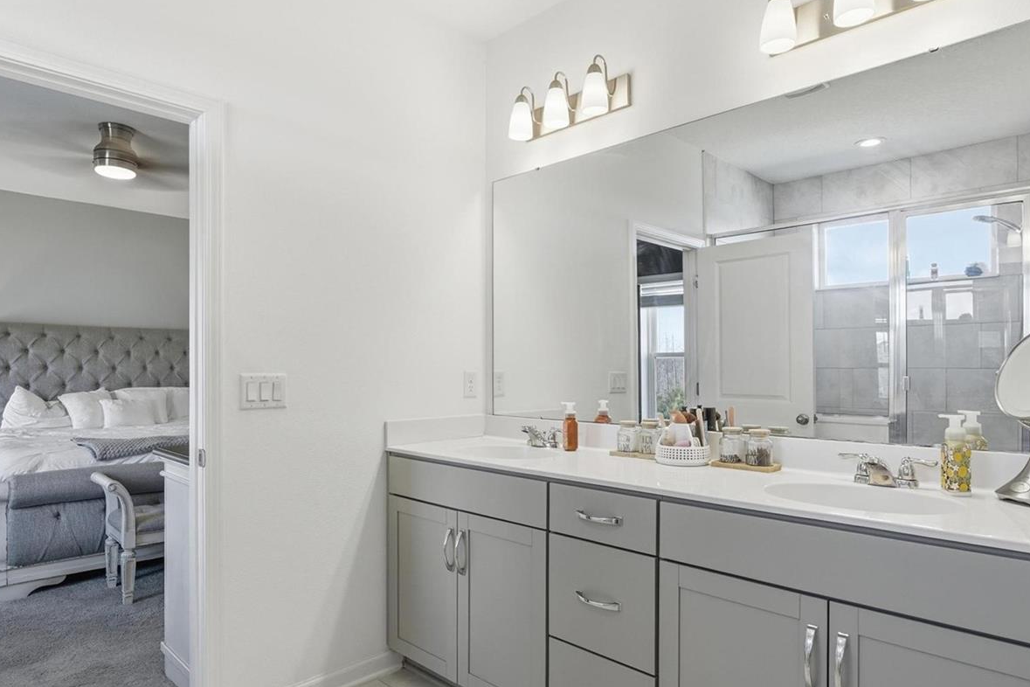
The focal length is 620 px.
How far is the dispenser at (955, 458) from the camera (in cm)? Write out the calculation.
Endpoints: (956, 413), (955, 494)
Real span ≈ 20.3 cm
Apparent span = √((956 − 955)² + (494 − 413)²) = 81 px
Depth = focal length × real span ÷ apparent span = 620 × 20.3 ÷ 81 = 155.4 cm
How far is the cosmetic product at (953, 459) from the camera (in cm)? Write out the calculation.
Endpoints: (956, 413), (954, 494)
Real span ≈ 20.2 cm
Apparent span = √((956 − 954)² + (494 − 413)²) = 81 px
Depth = focal length × real span ÷ apparent span = 620 × 20.2 ÷ 81 = 154.6 cm
